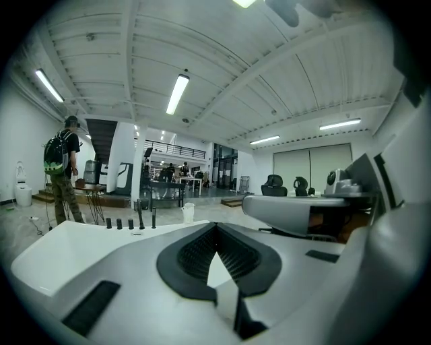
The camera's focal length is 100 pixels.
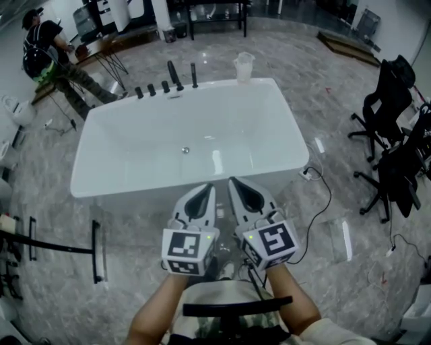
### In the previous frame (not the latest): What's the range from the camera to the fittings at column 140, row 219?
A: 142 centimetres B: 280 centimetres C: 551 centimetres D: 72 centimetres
D

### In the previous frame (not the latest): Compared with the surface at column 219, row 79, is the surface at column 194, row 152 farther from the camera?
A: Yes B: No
A

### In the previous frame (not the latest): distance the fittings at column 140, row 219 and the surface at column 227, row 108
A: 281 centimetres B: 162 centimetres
A

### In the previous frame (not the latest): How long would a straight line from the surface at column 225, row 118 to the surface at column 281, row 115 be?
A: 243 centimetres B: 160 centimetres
B

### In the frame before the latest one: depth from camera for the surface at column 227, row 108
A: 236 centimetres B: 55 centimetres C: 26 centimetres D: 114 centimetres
A

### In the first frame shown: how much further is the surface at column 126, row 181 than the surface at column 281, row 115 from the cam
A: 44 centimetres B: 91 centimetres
A

